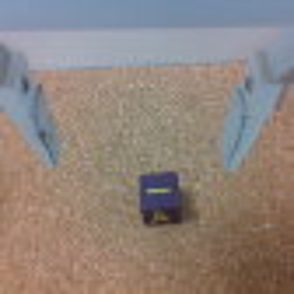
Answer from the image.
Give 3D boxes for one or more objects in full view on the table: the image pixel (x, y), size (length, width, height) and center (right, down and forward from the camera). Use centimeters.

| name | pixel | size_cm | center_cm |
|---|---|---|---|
| purple cube | [159, 194] | [3.7, 3.3, 3.6] | [1.3, 4.8, 32.9] |

